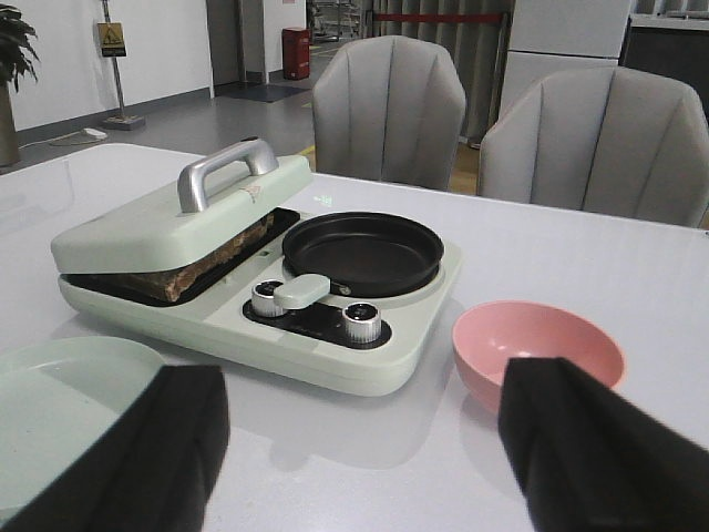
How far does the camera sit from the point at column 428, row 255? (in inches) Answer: About 22.3 inches
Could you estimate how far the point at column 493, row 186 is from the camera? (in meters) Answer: About 1.261 meters
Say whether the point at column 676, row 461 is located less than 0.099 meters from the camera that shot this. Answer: Yes
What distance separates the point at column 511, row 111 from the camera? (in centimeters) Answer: About 125.9 centimeters
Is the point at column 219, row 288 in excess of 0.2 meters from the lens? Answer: Yes
